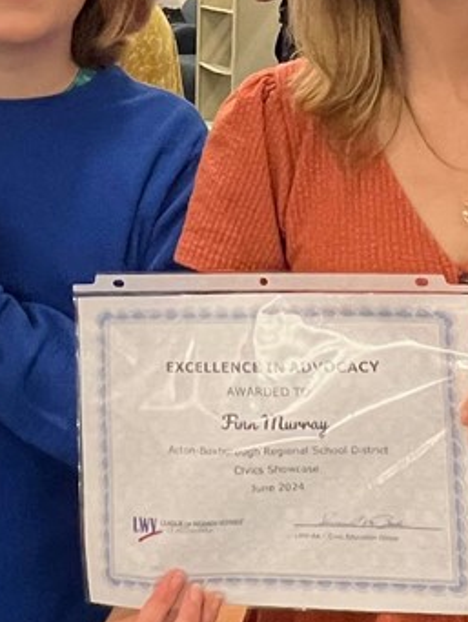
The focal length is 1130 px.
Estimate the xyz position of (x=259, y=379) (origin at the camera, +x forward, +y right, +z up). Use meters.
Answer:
(0.88, 0.02, -0.05)

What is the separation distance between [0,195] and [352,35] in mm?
363

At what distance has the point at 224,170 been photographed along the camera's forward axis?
97 centimetres

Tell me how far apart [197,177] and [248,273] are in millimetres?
147

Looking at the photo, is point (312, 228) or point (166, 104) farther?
point (166, 104)

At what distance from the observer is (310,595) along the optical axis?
0.92 metres

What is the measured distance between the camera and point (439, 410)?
2.88 feet

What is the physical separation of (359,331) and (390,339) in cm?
2

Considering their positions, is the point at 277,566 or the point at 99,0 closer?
the point at 277,566

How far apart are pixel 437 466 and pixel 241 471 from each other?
149mm

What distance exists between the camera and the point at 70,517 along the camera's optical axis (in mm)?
1126

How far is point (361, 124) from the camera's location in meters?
0.96

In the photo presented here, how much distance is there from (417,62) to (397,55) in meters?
0.02

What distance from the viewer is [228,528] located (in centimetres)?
92

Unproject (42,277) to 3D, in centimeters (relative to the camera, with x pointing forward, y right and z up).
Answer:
(108, -18, 3)

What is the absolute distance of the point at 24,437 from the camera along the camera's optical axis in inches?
41.8

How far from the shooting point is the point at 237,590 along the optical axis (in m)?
0.93

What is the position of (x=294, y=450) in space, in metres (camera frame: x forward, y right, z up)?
(0.90, 0.05, -0.10)

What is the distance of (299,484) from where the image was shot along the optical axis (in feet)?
2.96

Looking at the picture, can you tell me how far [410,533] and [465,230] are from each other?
24cm
